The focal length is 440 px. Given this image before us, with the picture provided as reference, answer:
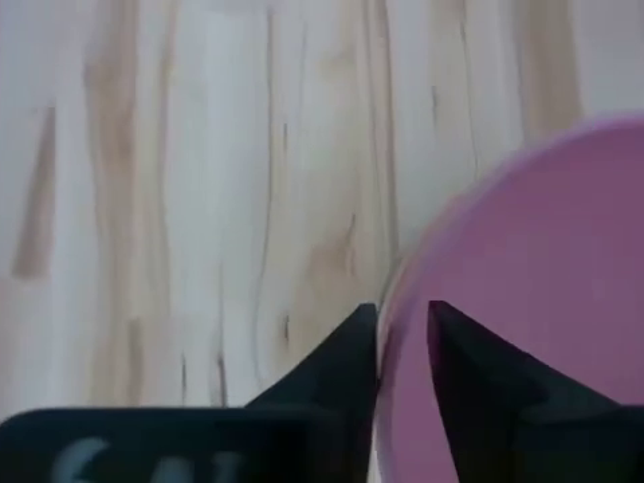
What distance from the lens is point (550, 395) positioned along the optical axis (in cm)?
5.8

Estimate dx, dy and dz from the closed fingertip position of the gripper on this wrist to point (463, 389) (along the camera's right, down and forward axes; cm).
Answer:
(0.6, 0.6, -3.2)

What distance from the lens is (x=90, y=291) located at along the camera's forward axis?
252 mm

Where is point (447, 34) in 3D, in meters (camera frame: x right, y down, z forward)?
(0.076, -0.125, 0.256)

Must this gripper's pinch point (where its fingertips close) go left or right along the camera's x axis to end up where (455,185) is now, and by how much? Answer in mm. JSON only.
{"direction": "right", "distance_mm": 57}

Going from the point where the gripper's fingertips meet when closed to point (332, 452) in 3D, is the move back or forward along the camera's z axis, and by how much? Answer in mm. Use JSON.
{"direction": "back", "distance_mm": 65}

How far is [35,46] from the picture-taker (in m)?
0.278

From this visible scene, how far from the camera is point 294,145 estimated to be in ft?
0.835

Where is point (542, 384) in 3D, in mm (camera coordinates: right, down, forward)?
(33, 21, 61)

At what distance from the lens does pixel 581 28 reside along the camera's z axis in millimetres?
249

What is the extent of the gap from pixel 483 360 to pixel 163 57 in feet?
0.880

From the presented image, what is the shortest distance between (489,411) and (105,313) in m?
0.236

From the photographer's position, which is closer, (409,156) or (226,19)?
(409,156)

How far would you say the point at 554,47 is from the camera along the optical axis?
249mm

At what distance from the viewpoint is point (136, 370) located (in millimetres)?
244

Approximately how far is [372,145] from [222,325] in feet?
0.432

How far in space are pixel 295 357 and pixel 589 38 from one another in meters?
0.255

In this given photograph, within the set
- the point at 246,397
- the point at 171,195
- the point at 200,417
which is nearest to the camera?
the point at 200,417

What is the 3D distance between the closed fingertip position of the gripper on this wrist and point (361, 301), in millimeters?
131

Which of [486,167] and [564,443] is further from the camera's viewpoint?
[486,167]

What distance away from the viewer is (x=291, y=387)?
0.065 metres

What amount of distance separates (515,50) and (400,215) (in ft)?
0.404

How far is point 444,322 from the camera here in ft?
0.292

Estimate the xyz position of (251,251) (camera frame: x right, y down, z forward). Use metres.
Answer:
(-0.039, 0.006, 0.248)

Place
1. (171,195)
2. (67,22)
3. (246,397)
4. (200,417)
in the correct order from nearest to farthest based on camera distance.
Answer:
(200,417) → (246,397) → (171,195) → (67,22)
